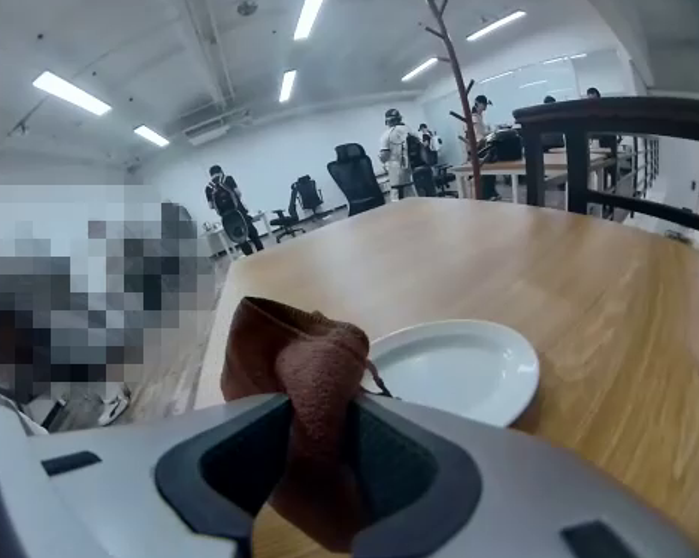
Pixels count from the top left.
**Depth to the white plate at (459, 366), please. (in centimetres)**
About 18.5 centimetres

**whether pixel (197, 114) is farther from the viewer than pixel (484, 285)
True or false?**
True

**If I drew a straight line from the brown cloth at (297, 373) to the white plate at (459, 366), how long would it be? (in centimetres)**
About 15.3 centimetres

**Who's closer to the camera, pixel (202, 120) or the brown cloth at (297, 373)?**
The brown cloth at (297, 373)

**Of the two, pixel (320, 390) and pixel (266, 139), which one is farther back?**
Pixel (266, 139)

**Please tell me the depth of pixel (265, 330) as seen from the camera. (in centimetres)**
About 11.3 centimetres

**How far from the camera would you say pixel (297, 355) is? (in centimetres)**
About 10.3 centimetres

